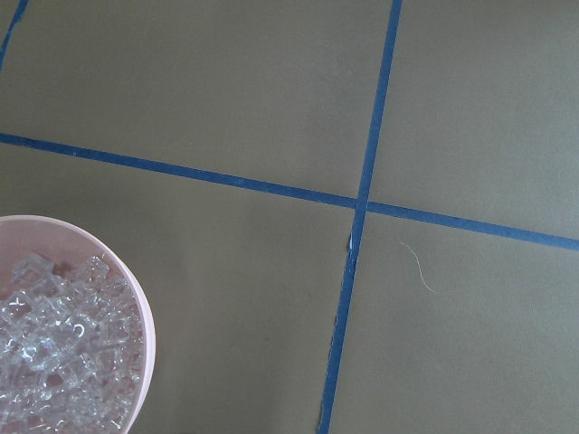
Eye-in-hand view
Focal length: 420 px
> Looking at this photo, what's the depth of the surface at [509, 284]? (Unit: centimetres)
38.3cm
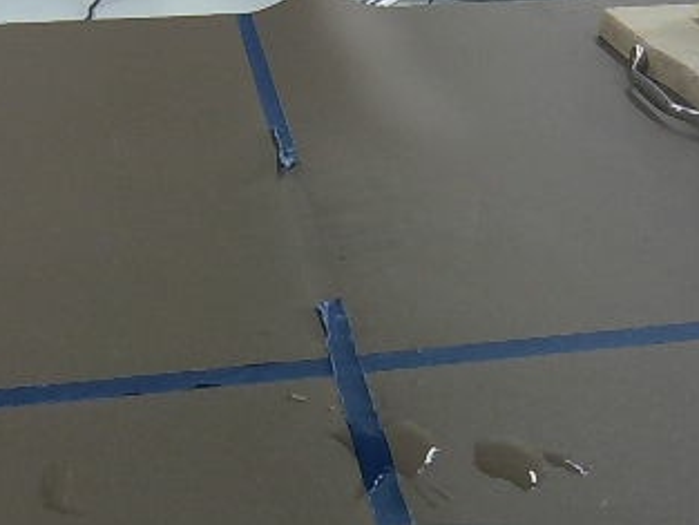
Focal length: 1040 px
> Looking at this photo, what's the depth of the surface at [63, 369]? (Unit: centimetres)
34.4cm
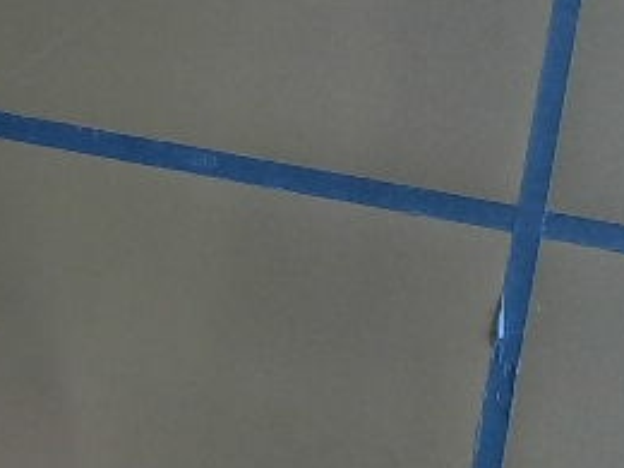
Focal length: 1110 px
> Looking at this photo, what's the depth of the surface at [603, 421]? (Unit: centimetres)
38.1cm
